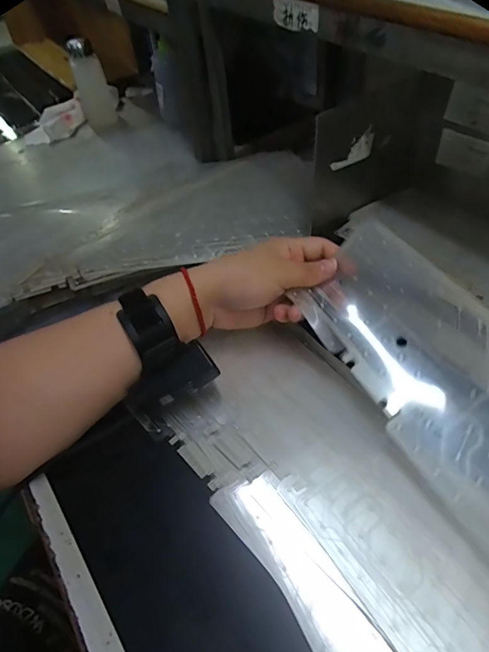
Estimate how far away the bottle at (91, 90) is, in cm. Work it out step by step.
Edge pixels: (76, 37), (106, 129)
Physical size ~ 17.6 cm
Size in pixels = sqrt((106 - 76)**2 + (129 - 37)**2) = 97 px
Focal length ~ 430 px
Depth = focal length * physical size / size in pixels = 430 * 17.6 / 97 = 78.0 cm
